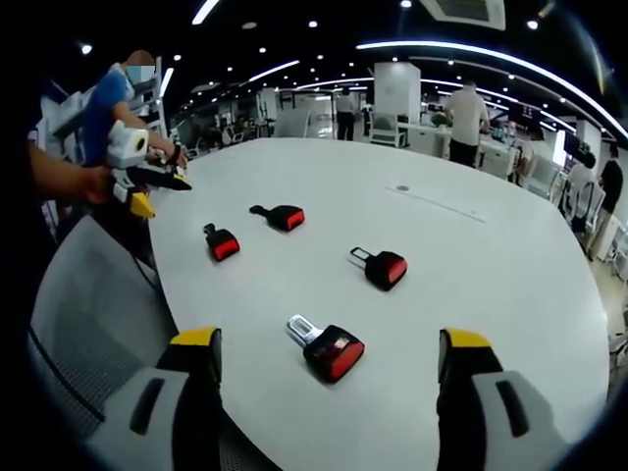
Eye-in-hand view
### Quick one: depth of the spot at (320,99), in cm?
550.2 cm

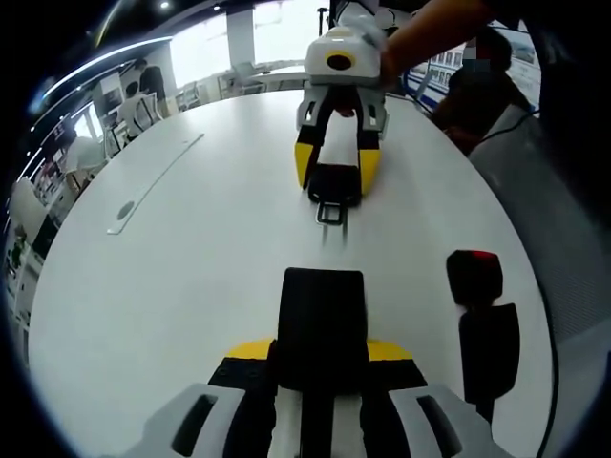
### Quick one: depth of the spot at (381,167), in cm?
25.3 cm

